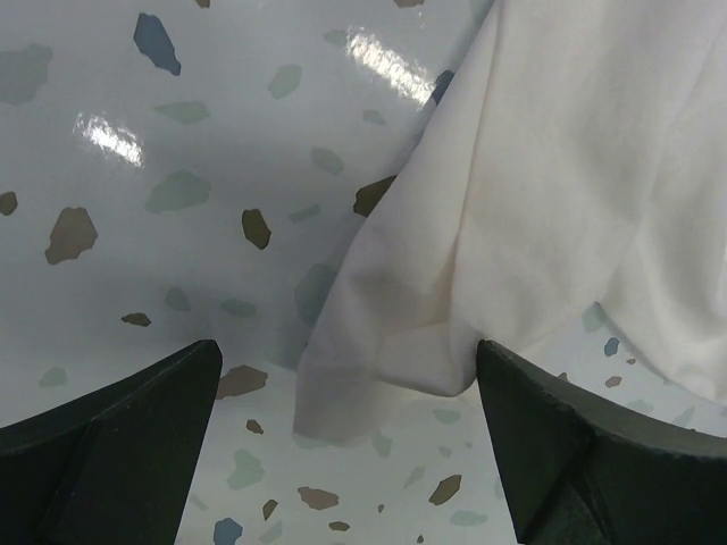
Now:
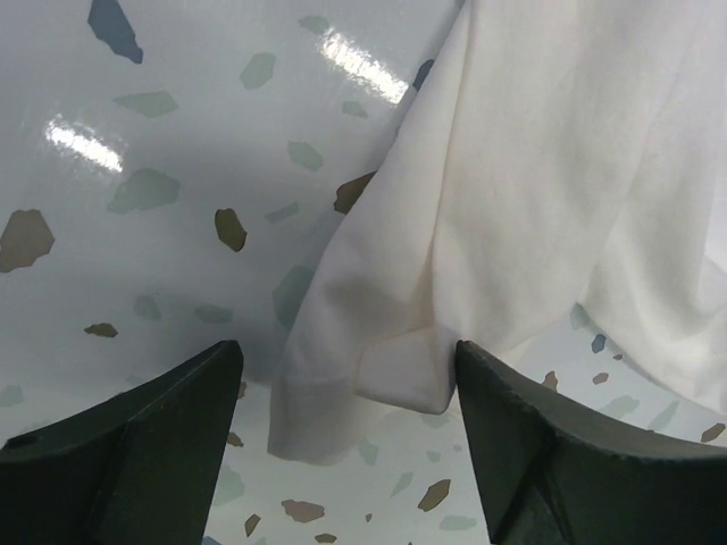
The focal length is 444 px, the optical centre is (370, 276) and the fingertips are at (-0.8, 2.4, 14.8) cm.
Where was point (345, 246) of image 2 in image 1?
[372, 239]
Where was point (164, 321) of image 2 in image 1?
[193, 313]
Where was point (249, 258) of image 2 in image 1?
[272, 256]
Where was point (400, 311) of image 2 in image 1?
[422, 303]
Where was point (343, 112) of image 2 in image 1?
[364, 121]
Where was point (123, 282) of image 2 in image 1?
[156, 275]
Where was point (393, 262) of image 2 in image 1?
[417, 256]
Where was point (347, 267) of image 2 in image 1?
[372, 258]
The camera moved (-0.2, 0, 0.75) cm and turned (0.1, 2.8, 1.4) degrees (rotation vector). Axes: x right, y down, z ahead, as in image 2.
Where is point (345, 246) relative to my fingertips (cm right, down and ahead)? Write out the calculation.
In image 1: (372, 239)
Lens distortion: small
Without the rotation = (372, 239) rotated by (-0.1, -2.8, -1.4) degrees = (349, 240)
Parallax in y = 240 - 246 = -6 px, too small to triangulate
Depth by eye ≈ 13.9 cm
Right of the camera = (x - centre x) × depth / focal length = (345 - 370) × 13.9 / 444 = -0.8 cm
Down from the camera = (y - centre y) × depth / focal length = (246 - 276) × 13.9 / 444 = -0.9 cm
From the fingertips = (right, down, depth) - fingertips = (-0.8, -0.9, 13.9) - (-0.8, 2.4, 14.8) = (0.0, -3.3, -0.9) cm
Is that point where the fingertips would close? no
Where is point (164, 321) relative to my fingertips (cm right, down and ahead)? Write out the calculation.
In image 1: (193, 313)
Lens distortion: small
Without the rotation = (193, 313) rotated by (-0.1, -2.8, -1.4) degrees = (168, 319)
Parallax in x = 168 - 164 = 4 px, too small to triangulate
Depth by eye ≈ 14.1 cm
Right of the camera = (x - centre x) × depth / focal length = (164 - 370) × 14.1 / 444 = -6.5 cm
Down from the camera = (y - centre y) × depth / focal length = (321 - 276) × 14.1 / 444 = 1.4 cm
From the fingertips = (right, down, depth) - fingertips = (-6.5, 1.4, 14.1) - (-0.8, 2.4, 14.8) = (-5.7, -1.0, -0.7) cm
Is that point where the fingertips would close? no
